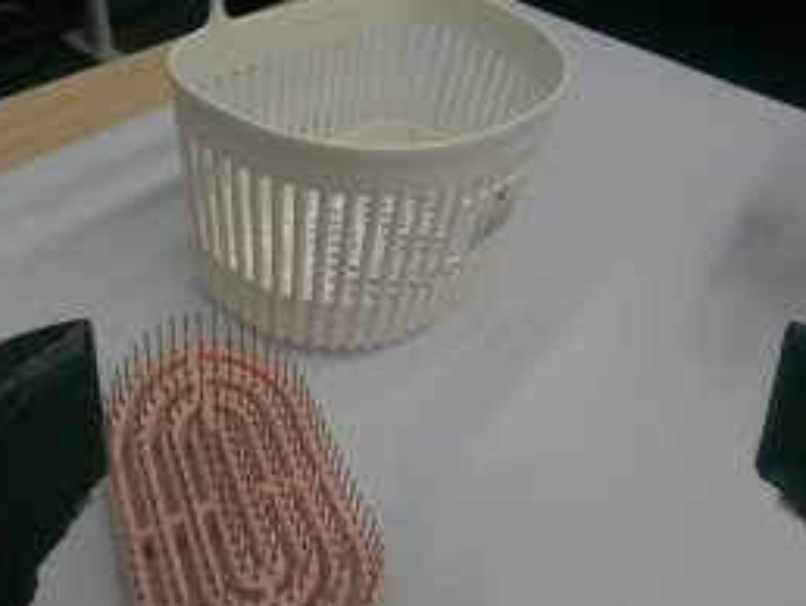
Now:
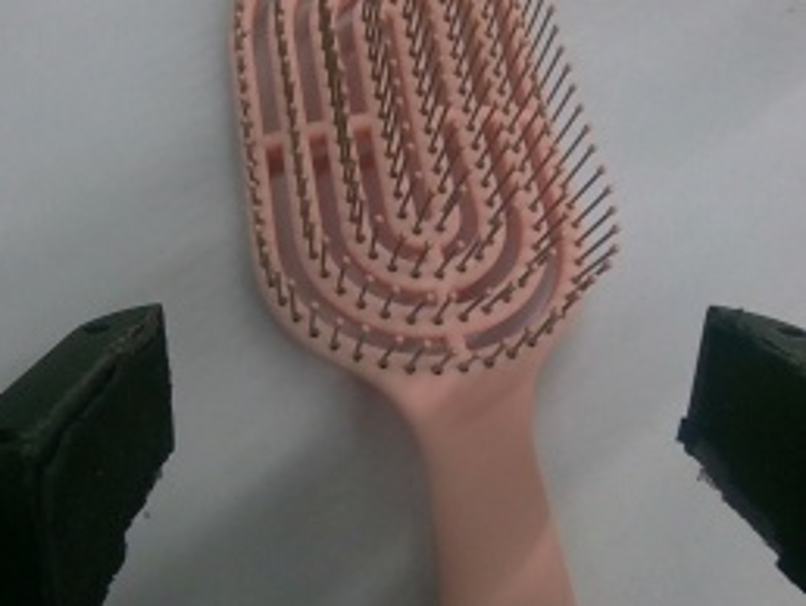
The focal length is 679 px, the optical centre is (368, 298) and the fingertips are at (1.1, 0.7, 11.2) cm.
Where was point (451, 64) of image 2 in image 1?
[262, 454]
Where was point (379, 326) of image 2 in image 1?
out of view
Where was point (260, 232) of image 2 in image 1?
[143, 605]
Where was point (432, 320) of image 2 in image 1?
out of view
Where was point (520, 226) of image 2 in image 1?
[327, 557]
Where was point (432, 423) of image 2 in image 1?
out of view
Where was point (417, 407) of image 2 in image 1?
out of view
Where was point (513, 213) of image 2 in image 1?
[321, 549]
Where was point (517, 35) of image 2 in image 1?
[305, 425]
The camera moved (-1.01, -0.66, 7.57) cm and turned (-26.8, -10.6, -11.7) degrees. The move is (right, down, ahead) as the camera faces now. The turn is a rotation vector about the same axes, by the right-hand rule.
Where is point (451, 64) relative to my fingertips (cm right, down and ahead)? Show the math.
Match in image 1: (262, 454)
Lens distortion: small
With the camera's turn undone = (262, 454) rotated by (26.8, 10.6, 11.7) degrees = (393, 120)
Shift in x = 393 − 451 = -58 px
Pixels from centre = 393 − 368 = 25 px
Depth = (focal length × move right − pixels from centre × move ahead) / shift = (679 × (-1.01) − 25 × 7.57) / (-58) = (-685.79 − 189.25) / (-58) = -875.04 / (-58) = 15.1 cm
Right of the camera = (x − centre x) × depth / focal length = (451 − 368) × 15.1 / 679 = 1.8 cm
Down from the camera = (y − centre y) × depth / focal length = (64 − 298) × 15.1 / 679 = -5.2 cm
Offset = (right, down, depth) − fingertips = (1.8, -5.2, 15.1) − (1.1, 0.7, 11.2) = (0.7, -5.9, 3.9) cm
Between the fingers? no
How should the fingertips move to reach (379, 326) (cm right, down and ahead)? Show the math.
Match in image 1: out of view, so can't triangulate
Depth by eye ≈ 12.9 cm
Right of the camera = (x − centre x) × depth / focal length = (379 − 368) × 12.9 / 679 = 0.2 cm
Down from the camera = (y − centre y) × depth / focal length = (326 − 298) × 12.9 / 679 = 0.5 cm
Offset = (right, down, depth) − fingertips = (0.2, 0.5, 12.9) − (1.1, 0.7, 11.2) = (-0.9, -0.2, 1.7) cm
Between the fingers? no
